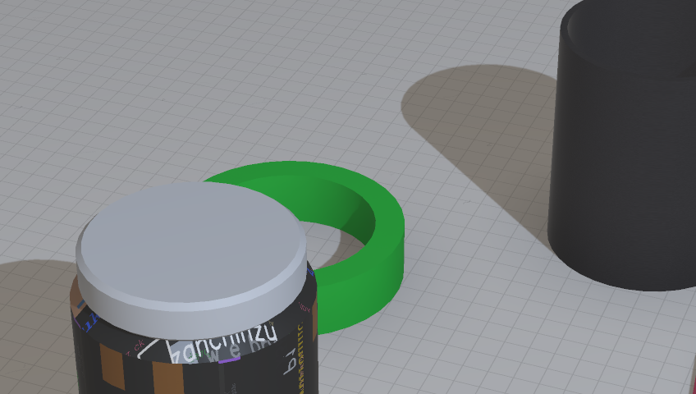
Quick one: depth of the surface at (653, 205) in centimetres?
~78.0 cm.
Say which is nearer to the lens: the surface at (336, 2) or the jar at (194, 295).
The jar at (194, 295).
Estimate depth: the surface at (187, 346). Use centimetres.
~60.2 cm.
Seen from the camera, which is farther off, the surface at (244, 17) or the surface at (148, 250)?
The surface at (244, 17).
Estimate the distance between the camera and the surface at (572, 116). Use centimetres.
~78.3 cm.
